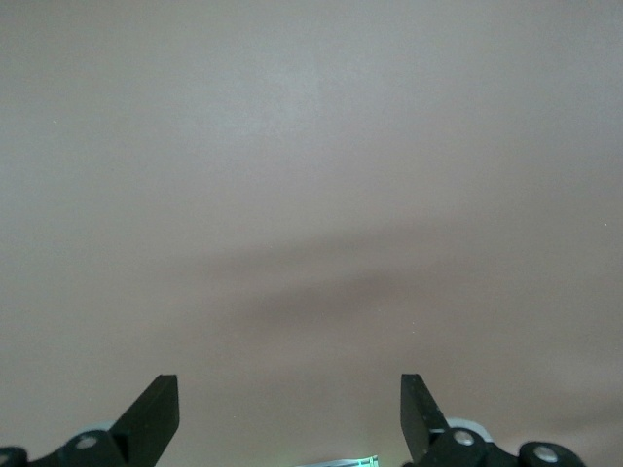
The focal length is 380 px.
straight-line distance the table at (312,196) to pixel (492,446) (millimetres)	479
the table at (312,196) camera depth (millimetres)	564
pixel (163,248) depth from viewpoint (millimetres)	574
